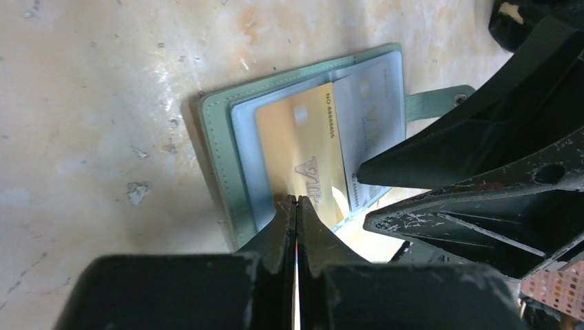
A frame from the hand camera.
How far into the scene is the tan-gold credit card seen at [303, 144], counting from the camera?
=> 151 millimeters
Is the gap between the camera and the grey-green wallet seen at [213, 158] smaller than 300 millimeters? (Y/N)
=> Y
depth from camera for the surface at [394, 79]
=> 195 millimeters
Judging by depth only, is the pale grey card seen at [375, 117] nearer to the viewer than the surface at [87, 137]? (Y/N)
=> N
in the picture how much farther away the surface at [387, 21] is than the surface at [160, 292]
=> 169 millimeters
Range to the surface at [518, 28]?
=> 332 millimeters
The grey-green wallet seen at [213, 158] to the tan-gold credit card seen at [303, 144], how far?
=> 47 millimeters
Say how far the pale grey card seen at [375, 117] is from the surface at [87, 137].
=> 151 millimeters
